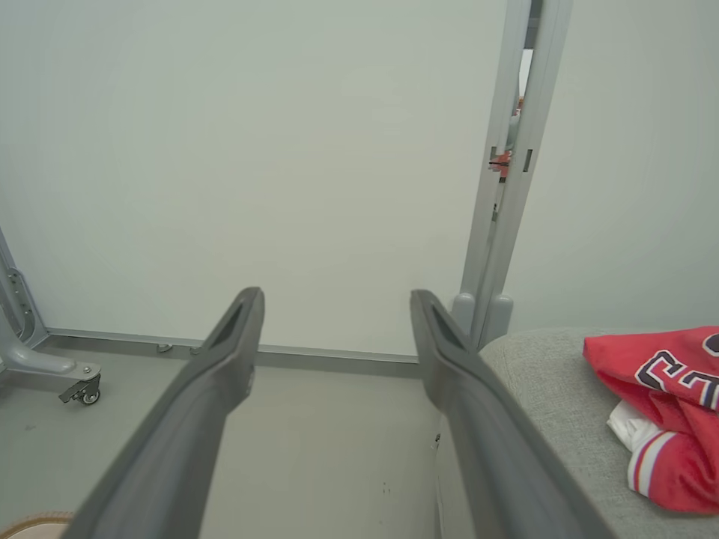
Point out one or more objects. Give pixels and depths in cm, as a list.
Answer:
- jersey (706, 397): 24.3 cm

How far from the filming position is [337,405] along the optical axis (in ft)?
2.383

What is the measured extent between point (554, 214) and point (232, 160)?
0.534m

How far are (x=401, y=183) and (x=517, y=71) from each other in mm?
222

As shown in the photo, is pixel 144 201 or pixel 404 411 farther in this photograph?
pixel 404 411

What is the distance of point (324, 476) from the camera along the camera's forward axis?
0.594 meters

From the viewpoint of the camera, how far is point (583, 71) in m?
0.525

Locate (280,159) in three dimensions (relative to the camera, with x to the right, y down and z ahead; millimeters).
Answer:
(-129, -182, 595)

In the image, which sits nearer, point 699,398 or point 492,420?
point 492,420

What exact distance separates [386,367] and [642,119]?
612 millimetres

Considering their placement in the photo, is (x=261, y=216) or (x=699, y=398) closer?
(x=699, y=398)

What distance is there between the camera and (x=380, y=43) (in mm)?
519

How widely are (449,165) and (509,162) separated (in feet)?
0.299

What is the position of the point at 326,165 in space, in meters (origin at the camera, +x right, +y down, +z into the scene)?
(-0.053, -0.170, 0.597)

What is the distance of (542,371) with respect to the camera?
1.192 feet

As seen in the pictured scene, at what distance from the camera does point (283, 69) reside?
53.5cm

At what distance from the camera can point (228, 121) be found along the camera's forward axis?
0.570 meters

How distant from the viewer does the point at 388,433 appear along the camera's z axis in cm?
67.6
